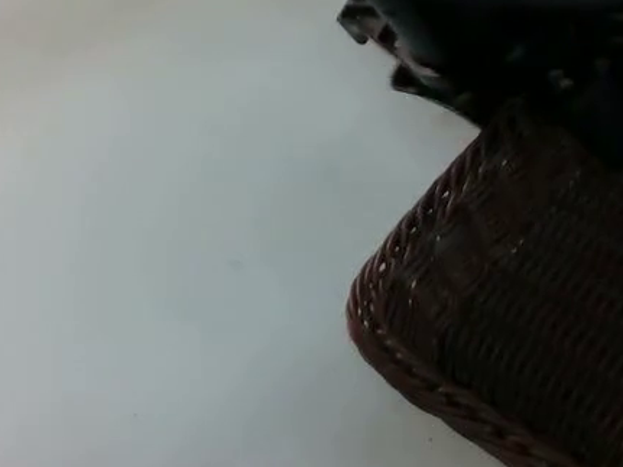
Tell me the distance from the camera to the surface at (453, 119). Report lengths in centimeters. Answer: 48.4 cm
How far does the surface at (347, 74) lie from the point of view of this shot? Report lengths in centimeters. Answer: 50.2 cm
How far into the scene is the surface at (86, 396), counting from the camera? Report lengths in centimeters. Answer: 41.2 cm
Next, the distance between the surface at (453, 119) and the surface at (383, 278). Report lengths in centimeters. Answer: 14.9 cm
